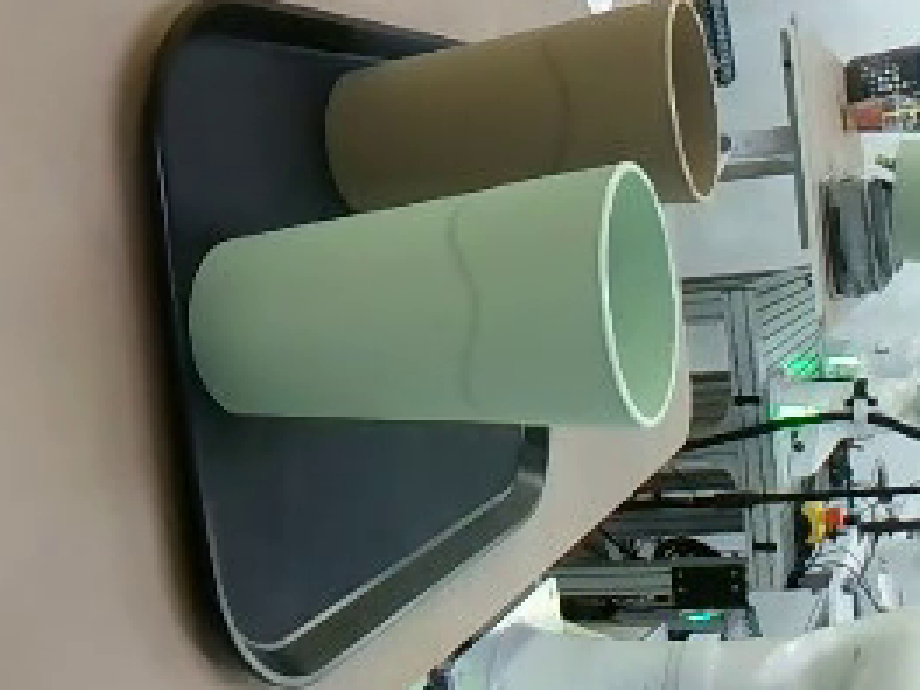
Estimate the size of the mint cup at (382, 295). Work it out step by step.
Real size ≈ 17.4 cm
Edge pixels: (190, 295), (676, 295)
Size in the image = 676 − 190 = 486 px
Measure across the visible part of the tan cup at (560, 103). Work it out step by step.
Real size ≈ 16.8 cm
Edge pixels: (326, 109), (711, 100)
Size in the image = √((711 − 326)² + (109 − 100)²) = 385 px
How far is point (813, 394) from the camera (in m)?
2.601
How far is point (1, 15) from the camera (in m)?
0.353
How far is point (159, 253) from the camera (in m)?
0.424
